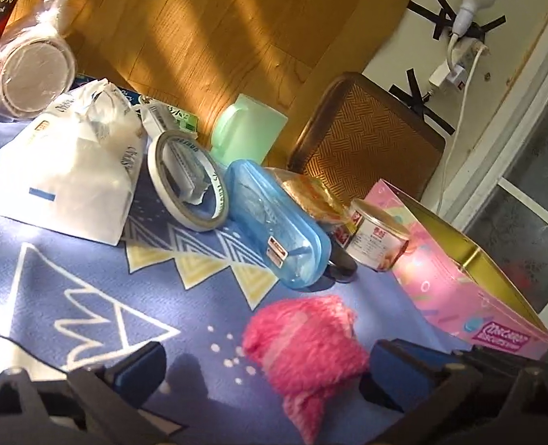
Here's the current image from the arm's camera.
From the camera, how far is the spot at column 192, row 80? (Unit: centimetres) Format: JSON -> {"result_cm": 52.3}
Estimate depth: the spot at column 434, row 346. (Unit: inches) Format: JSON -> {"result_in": 12.5}
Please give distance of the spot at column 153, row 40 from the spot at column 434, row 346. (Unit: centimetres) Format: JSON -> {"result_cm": 53.7}
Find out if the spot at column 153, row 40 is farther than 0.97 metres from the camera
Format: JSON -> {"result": false}
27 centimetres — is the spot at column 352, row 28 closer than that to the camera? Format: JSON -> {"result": false}
